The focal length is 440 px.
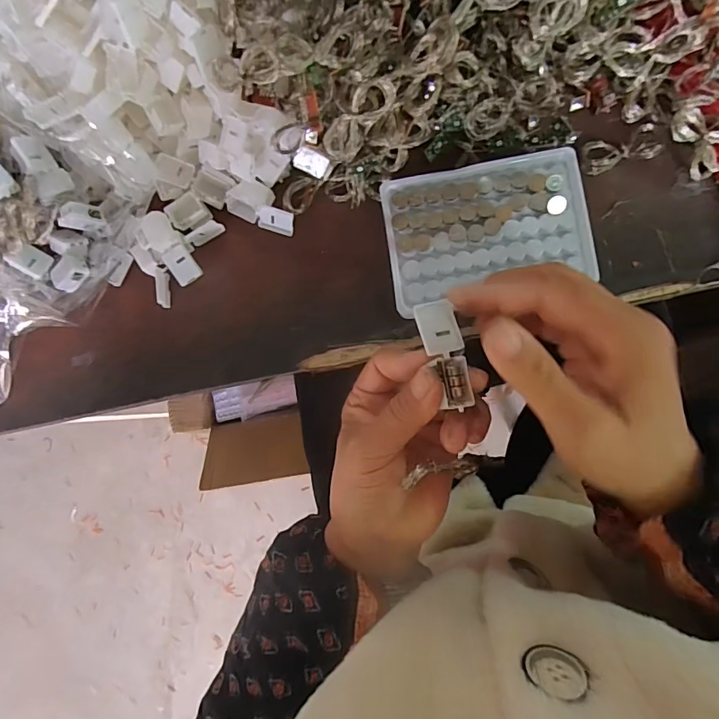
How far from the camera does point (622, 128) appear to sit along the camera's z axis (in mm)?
313

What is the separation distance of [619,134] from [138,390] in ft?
1.31

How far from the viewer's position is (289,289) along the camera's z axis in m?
0.34

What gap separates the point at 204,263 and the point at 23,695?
1384 mm

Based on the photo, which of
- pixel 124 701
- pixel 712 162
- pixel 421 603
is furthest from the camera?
pixel 124 701

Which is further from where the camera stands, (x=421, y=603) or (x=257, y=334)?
(x=257, y=334)

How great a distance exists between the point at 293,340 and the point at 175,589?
0.96 meters

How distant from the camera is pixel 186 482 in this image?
1.08 meters

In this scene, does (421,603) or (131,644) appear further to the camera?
(131,644)

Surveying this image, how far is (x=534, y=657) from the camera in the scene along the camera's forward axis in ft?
0.61

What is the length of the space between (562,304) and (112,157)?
1.012 feet

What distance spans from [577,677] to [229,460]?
74.9cm

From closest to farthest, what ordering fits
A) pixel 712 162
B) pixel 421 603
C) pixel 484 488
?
pixel 421 603, pixel 712 162, pixel 484 488

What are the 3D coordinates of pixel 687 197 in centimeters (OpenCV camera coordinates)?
(22.5, -11.1, 30.5)

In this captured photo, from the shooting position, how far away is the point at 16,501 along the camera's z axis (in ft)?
3.68

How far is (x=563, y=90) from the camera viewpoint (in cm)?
28.9

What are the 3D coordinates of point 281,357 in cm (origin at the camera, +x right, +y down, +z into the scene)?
(-6.0, -0.1, 34.0)

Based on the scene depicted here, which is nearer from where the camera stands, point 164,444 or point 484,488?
point 484,488

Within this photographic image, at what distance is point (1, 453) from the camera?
116.0 centimetres

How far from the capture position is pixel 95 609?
1.08 meters

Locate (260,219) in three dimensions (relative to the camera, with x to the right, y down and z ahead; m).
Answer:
(-0.075, -0.107, 0.339)

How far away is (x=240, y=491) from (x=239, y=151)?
0.92 metres

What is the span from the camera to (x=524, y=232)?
0.978 feet
